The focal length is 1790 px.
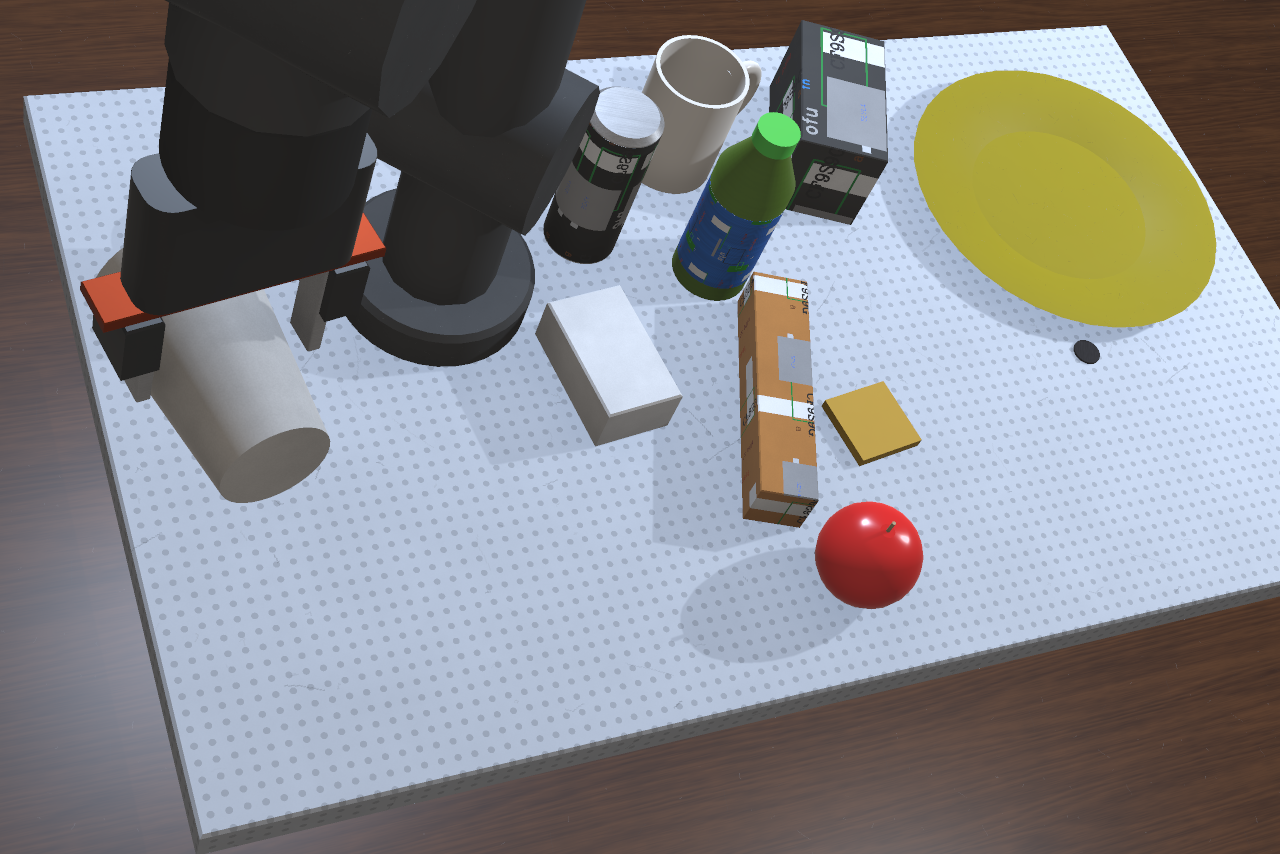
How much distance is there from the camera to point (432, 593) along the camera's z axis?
3.602 ft

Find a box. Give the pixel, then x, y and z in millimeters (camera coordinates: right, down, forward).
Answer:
(833,118), at (143, -228, 1317)

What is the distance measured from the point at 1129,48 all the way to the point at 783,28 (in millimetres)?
649

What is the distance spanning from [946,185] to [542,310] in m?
0.366

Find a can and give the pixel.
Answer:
(604, 176)

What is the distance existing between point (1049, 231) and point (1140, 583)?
313 mm

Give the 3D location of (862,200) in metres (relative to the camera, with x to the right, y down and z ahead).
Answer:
(0.168, -0.171, 1.345)

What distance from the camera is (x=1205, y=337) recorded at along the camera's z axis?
55.54 inches

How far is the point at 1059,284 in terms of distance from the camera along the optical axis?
4.544 ft

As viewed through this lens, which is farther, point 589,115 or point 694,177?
point 694,177

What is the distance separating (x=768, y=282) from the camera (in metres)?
1.263

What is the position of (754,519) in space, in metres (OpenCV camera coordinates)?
(0.076, 0.062, 1.192)

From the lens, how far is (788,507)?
1.179m

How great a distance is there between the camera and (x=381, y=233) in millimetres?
1194

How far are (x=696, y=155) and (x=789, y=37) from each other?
1602 millimetres

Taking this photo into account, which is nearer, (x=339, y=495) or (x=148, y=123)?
(x=339, y=495)

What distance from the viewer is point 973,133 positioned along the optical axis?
4.767 ft

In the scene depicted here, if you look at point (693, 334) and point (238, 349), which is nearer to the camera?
point (238, 349)

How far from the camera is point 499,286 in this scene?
1.197m
